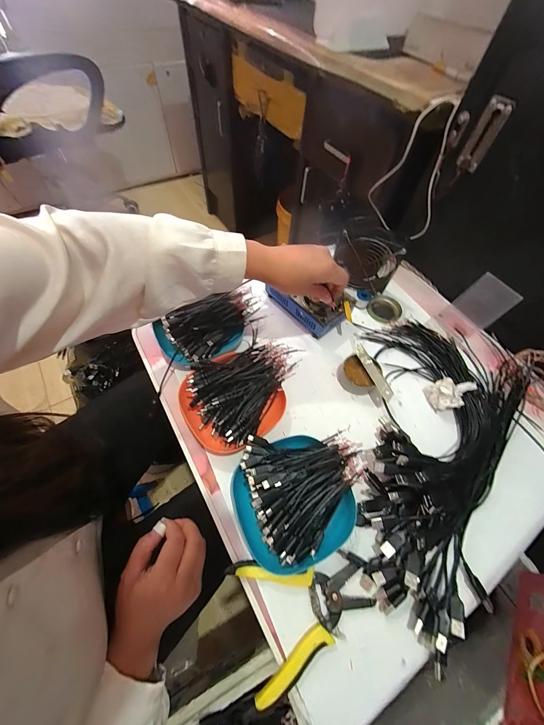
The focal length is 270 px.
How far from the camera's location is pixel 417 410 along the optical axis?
432 mm

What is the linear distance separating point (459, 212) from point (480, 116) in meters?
0.135

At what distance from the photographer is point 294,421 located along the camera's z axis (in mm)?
406

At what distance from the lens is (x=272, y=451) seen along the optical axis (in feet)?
1.120

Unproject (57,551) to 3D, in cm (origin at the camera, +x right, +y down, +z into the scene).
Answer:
(-19.5, 17.3, 24.2)

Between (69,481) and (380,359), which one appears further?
(380,359)

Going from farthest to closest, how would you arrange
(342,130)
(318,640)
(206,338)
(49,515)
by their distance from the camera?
1. (342,130)
2. (206,338)
3. (318,640)
4. (49,515)

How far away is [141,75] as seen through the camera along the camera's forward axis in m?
1.240

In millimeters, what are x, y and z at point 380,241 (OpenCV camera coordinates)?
(189, -210, 462)

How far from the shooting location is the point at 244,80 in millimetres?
821

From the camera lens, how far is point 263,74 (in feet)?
2.476

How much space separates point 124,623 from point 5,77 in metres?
1.248

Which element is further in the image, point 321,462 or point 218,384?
point 218,384

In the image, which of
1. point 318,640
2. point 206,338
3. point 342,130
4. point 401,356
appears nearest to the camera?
point 318,640

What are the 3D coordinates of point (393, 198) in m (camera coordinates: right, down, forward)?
(0.260, -0.353, 0.569)

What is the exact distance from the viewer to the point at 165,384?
1.375ft

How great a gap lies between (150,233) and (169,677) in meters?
0.752

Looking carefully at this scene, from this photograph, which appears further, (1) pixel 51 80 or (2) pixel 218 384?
(1) pixel 51 80

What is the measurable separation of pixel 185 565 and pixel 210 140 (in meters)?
1.669

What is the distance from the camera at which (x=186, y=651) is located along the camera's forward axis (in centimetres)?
51.2

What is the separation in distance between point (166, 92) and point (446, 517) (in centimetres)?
198.5

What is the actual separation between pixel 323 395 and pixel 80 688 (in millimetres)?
387

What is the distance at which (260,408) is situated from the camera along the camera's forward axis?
36.9 cm
